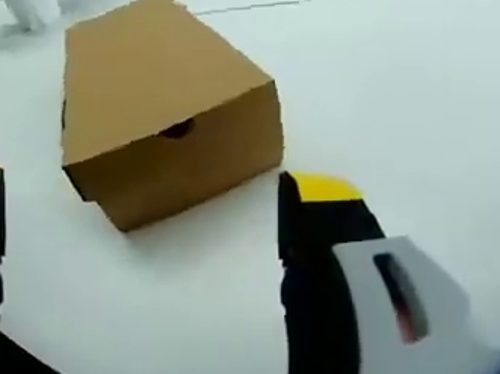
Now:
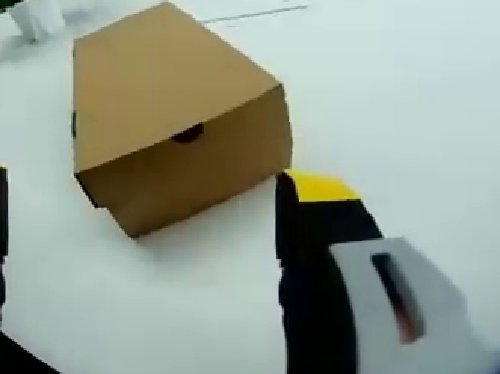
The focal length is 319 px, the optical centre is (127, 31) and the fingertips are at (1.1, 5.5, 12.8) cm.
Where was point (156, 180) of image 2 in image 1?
[146, 174]
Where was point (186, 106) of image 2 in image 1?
[177, 99]
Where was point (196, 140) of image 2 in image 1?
[186, 135]
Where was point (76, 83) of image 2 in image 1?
[67, 73]
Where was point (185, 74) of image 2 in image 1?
[176, 67]
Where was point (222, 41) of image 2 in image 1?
[215, 34]
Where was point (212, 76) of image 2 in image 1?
[203, 70]
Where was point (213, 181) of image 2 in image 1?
[204, 177]
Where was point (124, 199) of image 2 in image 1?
[114, 193]
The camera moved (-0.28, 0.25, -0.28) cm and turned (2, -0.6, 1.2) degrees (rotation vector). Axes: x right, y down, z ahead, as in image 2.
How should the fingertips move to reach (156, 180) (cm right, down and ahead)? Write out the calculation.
Same point in image 1: (146, 174)
Lens distortion: too large to triangulate
Depth by eye ~ 19.9 cm
Right of the camera ~ 1.9 cm
Down from the camera ~ 10.1 cm
Offset = (right, down, depth) - fingertips = (1.9, 10.1, 19.9) - (1.1, 5.5, 12.8) = (0.8, 4.6, 7.1) cm
If I closed now, would that point be between the fingertips? no
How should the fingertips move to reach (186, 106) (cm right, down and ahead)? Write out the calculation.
Same point in image 1: (177, 99)
Lens distortion: small
With the camera's turn undone = (177, 99) rotated by (-2, 0.6, -1.2) degrees = (182, 110)
Parallax in x = 182 - 186 = -4 px, too small to triangulate
Depth by eye ~ 21.6 cm
Right of the camera ~ 4.1 cm
Down from the camera ~ 5.2 cm
Offset = (right, down, depth) - fingertips = (4.1, 5.2, 21.6) - (1.1, 5.5, 12.8) = (3.0, -0.3, 8.8) cm
If I closed now, would that point be between the fingertips? no
